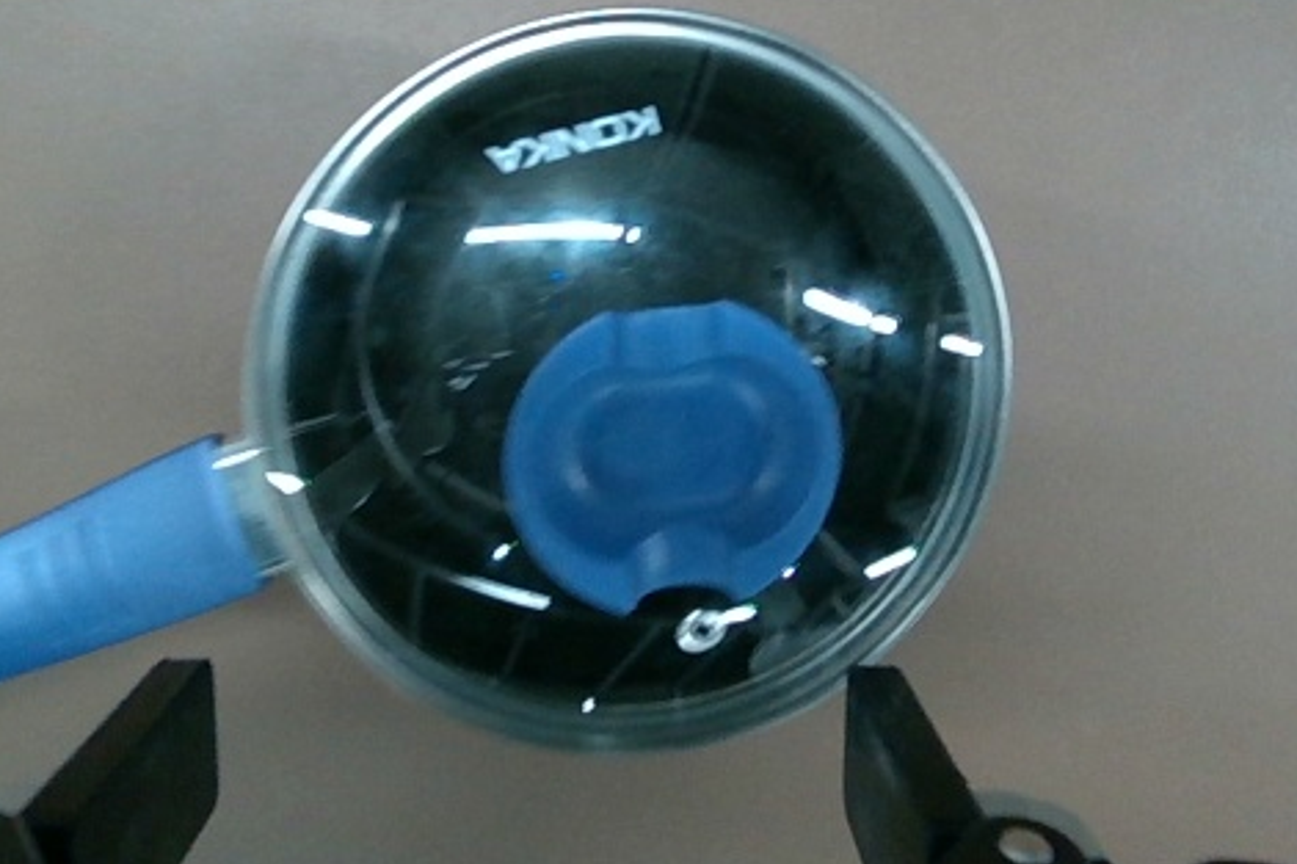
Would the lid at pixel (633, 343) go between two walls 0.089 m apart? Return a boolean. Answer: false
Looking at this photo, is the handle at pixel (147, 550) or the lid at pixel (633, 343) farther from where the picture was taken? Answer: the handle
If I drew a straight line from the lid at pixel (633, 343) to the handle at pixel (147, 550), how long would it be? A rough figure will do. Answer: about 0.13 m
